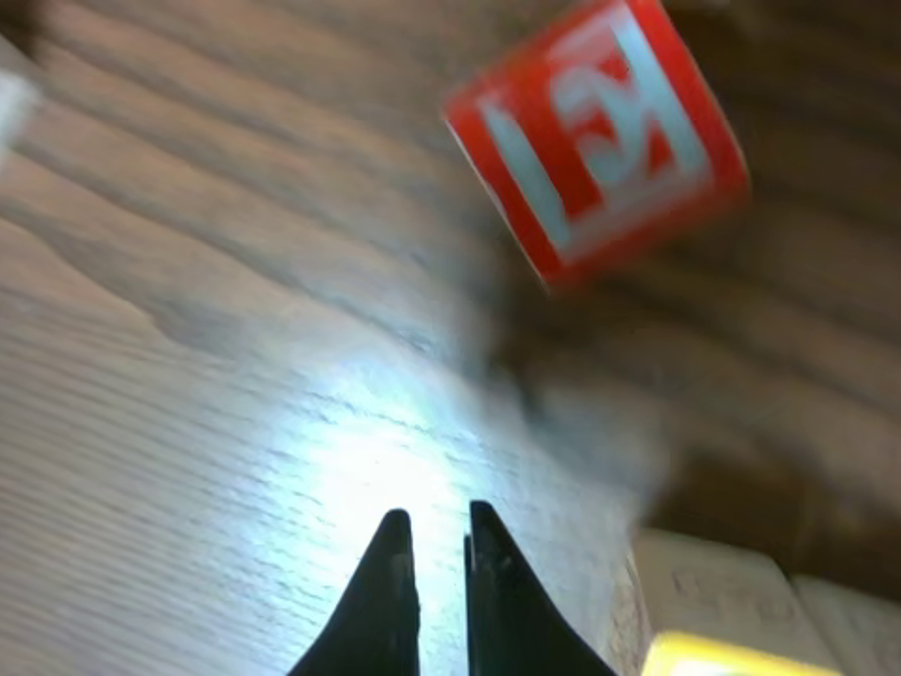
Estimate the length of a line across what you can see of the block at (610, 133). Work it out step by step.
Actual size ~ 3.0 cm
Opposite edges: (496, 200), (702, 80)
Size in the image = sqrt((702 - 496)**2 + (200 - 80)**2) = 238 px
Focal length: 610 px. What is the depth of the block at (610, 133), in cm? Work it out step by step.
Distance = focal length * actual size / size in the image = 610 * 3.0 / 238 = 7.7 cm
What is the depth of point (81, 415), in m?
0.142
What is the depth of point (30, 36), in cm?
12.2
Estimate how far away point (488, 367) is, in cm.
12.2
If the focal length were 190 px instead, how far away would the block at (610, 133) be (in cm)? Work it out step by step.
Distance = focal length * actual size / size in the image = 190 * 3.0 / 238 = 2.4 cm
